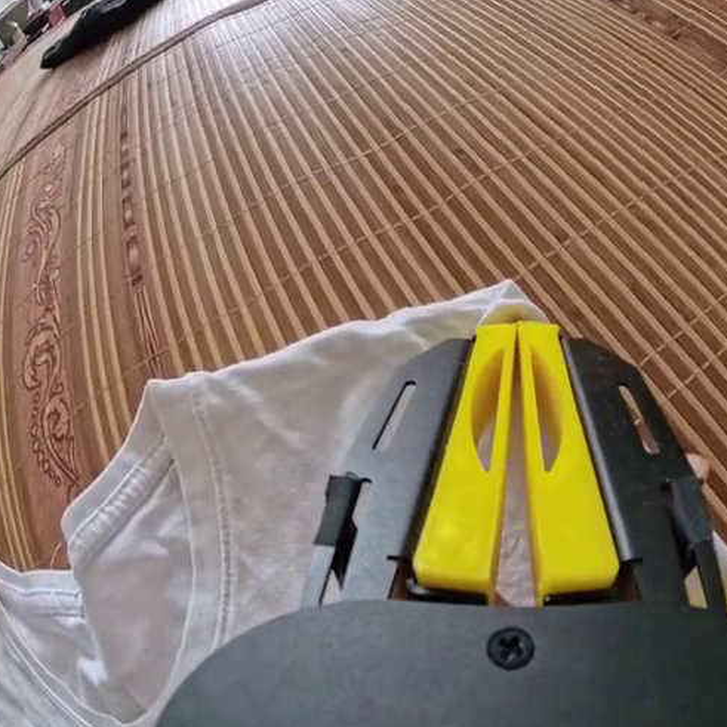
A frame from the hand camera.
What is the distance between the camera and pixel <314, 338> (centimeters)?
20.8cm
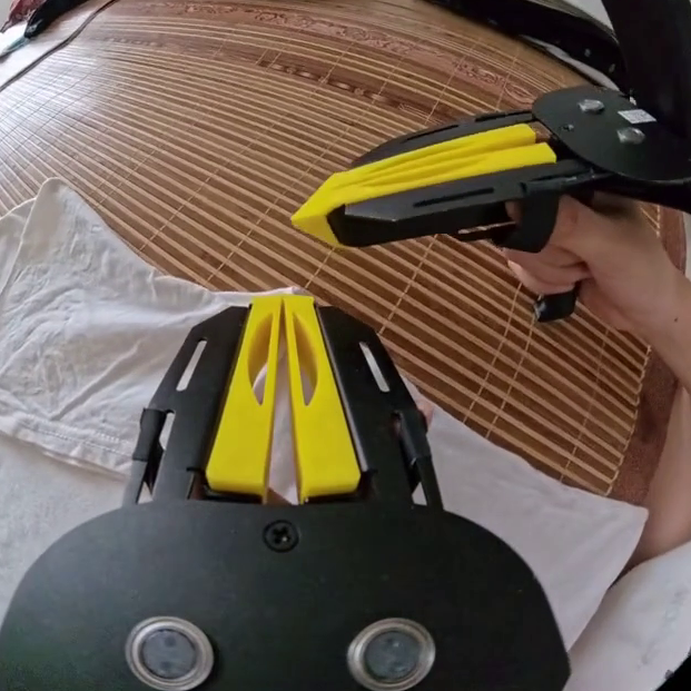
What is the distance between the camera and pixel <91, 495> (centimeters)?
15.8cm
